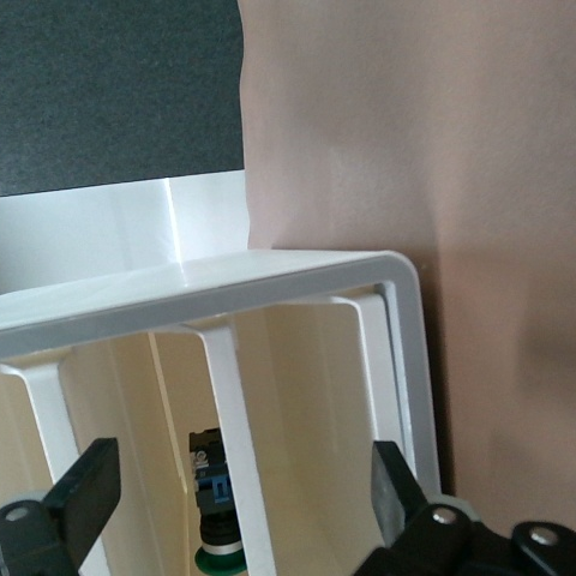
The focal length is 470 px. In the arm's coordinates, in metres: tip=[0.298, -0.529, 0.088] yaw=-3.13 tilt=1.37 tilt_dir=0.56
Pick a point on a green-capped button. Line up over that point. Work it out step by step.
Green-capped button: at (211, 504)
Where the gripper would land: (479, 413)
Gap right in the picture ~ -0.053 m
Gap up in the picture ~ -0.106 m
Picture right, in the arm's axes = (cos(yaw), sin(yaw)) = (cos(-3.13), sin(-3.13)) = (-1.000, -0.012)
Picture up, in the arm's axes = (-sin(yaw), cos(yaw)) = (0.012, -1.000)
Move = gap right * picture right + gap up * picture up = -0.053 * (-1.000, -0.012) + (-0.106) * (0.012, -1.000) = (0.052, 0.107) m
Target = tip + move = (0.298, -0.529) + (0.052, 0.107) = (0.350, -0.422) m
Distance to move = sqrt(0.052**2 + 0.107**2) = 0.119 m
Lined up before moving (within 0.02 m)? 0.119 >= 0.02, so no
